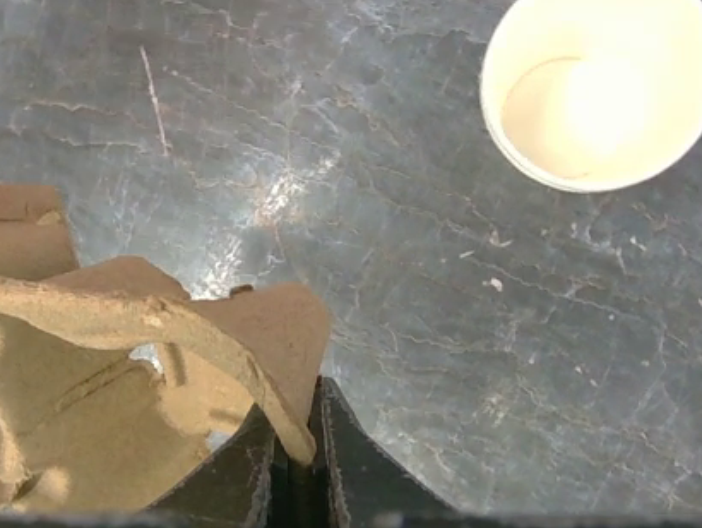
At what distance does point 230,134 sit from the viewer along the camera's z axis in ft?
1.32

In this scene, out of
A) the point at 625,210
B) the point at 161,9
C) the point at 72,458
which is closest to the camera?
the point at 72,458

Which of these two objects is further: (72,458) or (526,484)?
(526,484)

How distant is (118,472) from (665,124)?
236 mm

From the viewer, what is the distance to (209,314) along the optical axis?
0.11m

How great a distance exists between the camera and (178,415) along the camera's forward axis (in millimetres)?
171

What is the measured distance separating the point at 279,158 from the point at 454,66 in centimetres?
11.1

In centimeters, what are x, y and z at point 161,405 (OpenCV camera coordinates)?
(-5.0, 3.7, 17.3)

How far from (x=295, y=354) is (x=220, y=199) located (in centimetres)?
28.8

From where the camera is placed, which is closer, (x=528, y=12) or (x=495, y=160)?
(x=528, y=12)

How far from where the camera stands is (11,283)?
12.1 centimetres

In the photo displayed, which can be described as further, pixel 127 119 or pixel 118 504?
pixel 127 119

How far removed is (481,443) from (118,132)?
28.8 centimetres

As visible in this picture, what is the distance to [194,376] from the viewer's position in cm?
16.0

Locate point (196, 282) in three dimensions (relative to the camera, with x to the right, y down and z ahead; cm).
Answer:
(-9.5, 1.1, 40.6)

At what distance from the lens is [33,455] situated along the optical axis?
0.500 feet

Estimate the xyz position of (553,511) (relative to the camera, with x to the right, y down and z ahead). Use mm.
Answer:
(114, 139, 375)

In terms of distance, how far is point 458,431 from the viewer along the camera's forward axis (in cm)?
38.3

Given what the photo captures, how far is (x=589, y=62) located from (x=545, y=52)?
91 mm

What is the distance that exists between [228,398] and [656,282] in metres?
0.28

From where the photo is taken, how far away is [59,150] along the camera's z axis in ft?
1.38

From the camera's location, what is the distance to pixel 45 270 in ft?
0.59

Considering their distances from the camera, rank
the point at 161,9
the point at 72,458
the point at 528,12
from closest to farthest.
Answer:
the point at 72,458, the point at 528,12, the point at 161,9
